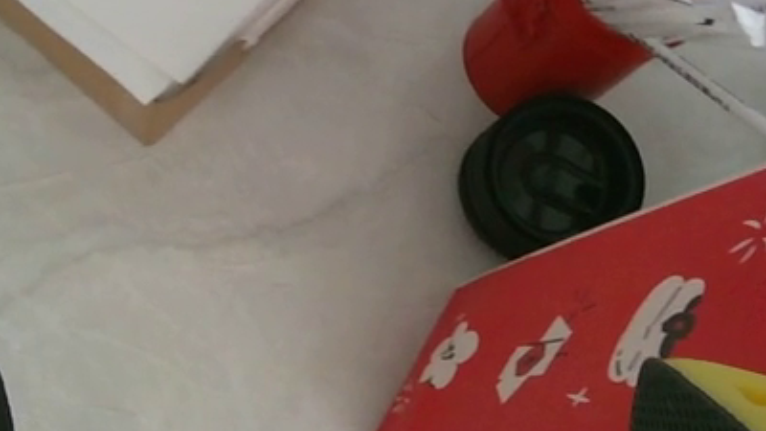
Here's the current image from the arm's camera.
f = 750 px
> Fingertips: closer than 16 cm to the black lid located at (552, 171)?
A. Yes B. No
B
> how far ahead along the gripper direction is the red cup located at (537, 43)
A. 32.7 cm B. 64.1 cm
A
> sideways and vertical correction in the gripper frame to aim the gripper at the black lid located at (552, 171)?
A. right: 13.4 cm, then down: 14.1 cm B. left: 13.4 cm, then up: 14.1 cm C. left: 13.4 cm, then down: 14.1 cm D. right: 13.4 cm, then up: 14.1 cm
A
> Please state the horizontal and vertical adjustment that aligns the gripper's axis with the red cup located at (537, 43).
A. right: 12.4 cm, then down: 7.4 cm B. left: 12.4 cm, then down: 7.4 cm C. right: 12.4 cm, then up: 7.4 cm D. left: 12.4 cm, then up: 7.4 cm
A
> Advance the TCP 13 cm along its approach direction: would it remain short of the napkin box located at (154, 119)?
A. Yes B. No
A
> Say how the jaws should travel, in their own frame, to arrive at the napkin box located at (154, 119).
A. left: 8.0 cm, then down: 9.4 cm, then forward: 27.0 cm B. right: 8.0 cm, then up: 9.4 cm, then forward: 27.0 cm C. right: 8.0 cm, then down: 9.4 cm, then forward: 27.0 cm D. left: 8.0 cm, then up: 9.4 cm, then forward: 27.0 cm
A
